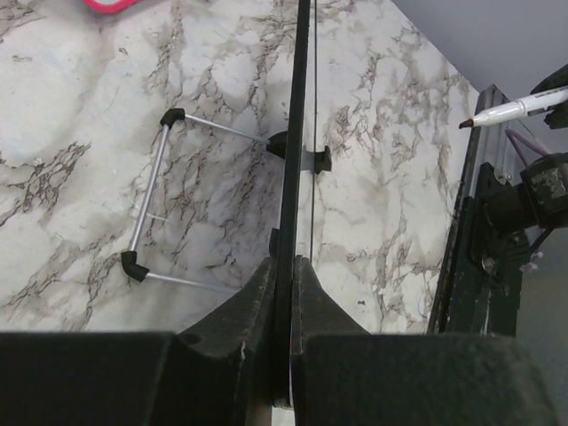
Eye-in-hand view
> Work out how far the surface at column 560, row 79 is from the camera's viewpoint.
approximately 19 centimeters
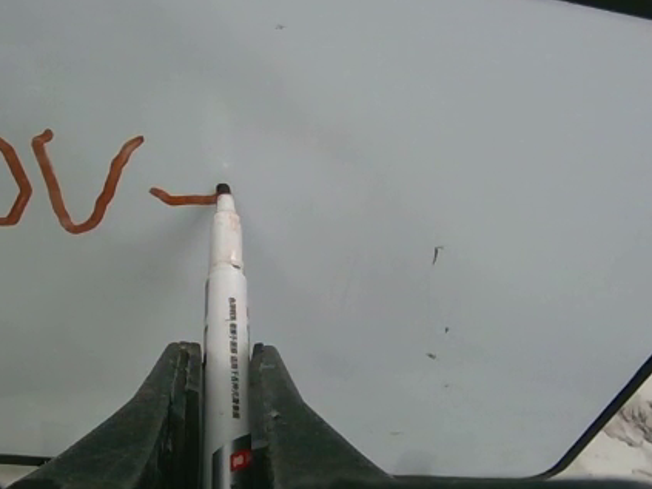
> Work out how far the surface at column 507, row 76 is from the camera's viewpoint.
approximately 18 centimeters
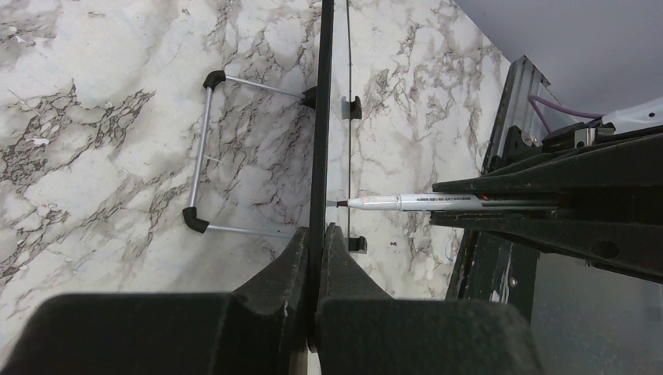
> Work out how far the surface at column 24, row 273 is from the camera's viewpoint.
approximately 22 centimeters
